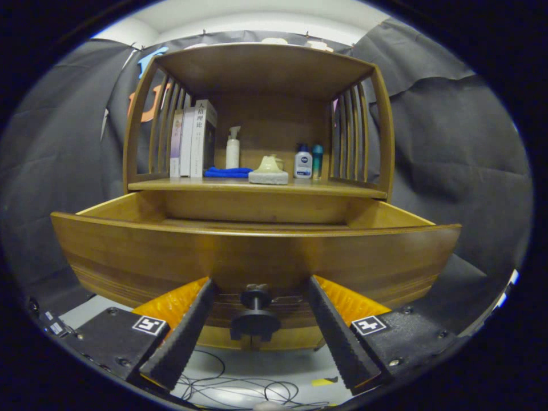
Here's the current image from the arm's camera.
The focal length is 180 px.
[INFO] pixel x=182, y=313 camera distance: 79mm
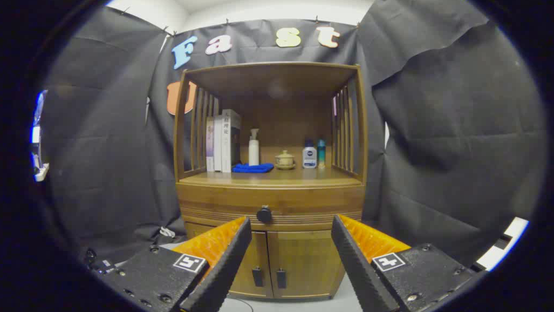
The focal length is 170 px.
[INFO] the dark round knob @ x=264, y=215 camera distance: 358mm
